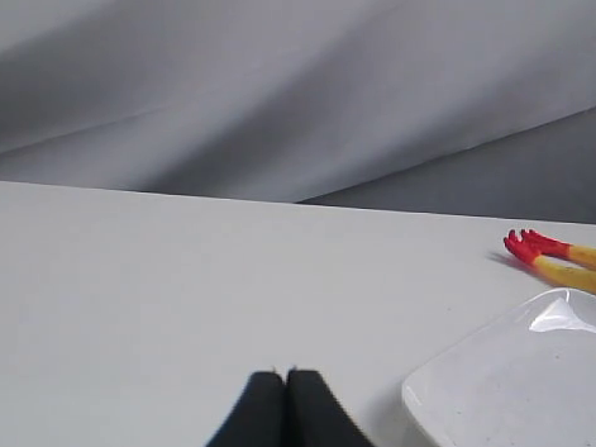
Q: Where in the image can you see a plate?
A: 567,431
